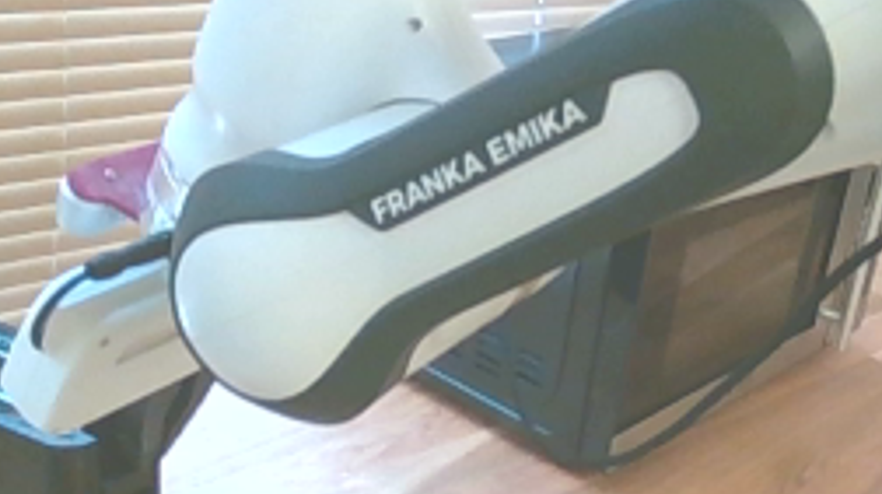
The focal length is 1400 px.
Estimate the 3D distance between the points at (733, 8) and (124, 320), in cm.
32.5
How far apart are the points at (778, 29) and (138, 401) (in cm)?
44.3
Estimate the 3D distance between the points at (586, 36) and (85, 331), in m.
0.29
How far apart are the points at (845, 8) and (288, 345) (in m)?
0.21
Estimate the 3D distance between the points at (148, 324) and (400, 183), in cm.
22.2
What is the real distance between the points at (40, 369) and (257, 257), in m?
0.19
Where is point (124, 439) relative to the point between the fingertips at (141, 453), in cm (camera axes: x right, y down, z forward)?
-0.6, -0.8, -1.2
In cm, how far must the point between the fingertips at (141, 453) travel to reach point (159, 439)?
3.1
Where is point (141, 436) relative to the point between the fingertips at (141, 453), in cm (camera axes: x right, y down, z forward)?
0.9, -1.2, -2.9
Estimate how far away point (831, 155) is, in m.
0.41
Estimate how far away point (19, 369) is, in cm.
60.6
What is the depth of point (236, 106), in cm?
55.4
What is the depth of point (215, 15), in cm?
55.1
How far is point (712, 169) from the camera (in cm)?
39.8
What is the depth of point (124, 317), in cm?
59.1
